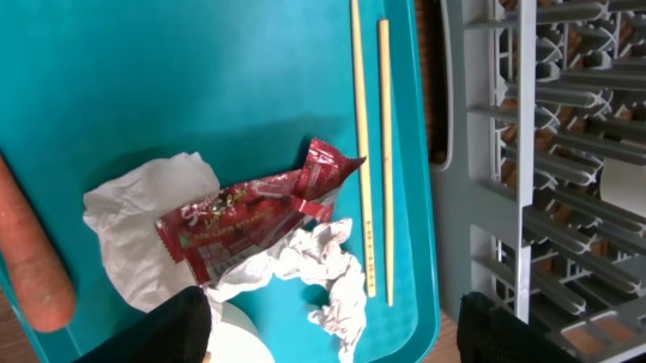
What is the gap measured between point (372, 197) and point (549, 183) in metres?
0.167

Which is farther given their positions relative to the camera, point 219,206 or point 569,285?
point 569,285

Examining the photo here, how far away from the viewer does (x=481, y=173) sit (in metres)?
0.265

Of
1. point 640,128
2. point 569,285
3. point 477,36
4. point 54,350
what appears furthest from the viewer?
point 569,285

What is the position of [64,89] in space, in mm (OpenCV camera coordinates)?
(-158, -56, 239)

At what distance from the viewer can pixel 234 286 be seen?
0.871 ft

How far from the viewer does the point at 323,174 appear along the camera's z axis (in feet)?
0.882

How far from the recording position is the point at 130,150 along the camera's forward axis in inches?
10.19

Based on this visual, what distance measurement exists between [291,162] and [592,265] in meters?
0.270

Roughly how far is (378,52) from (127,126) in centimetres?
17.7

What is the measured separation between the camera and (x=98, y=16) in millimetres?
232

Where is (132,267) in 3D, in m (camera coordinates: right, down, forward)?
(-0.117, 0.053, 0.244)

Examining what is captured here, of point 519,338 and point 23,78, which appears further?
point 23,78

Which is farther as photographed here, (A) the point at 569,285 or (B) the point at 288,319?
(A) the point at 569,285

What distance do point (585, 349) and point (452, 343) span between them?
0.119m

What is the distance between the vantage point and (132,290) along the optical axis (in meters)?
0.244

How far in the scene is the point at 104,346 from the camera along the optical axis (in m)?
0.066

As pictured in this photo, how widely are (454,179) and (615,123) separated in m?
0.166

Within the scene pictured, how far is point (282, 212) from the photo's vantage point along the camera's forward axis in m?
0.253

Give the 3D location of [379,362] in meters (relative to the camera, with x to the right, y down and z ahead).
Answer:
(0.053, 0.170, 0.367)

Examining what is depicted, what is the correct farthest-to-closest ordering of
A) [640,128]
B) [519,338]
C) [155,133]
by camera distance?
[640,128] → [155,133] → [519,338]

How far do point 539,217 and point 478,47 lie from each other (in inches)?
5.83

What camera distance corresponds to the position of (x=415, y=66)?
272 millimetres
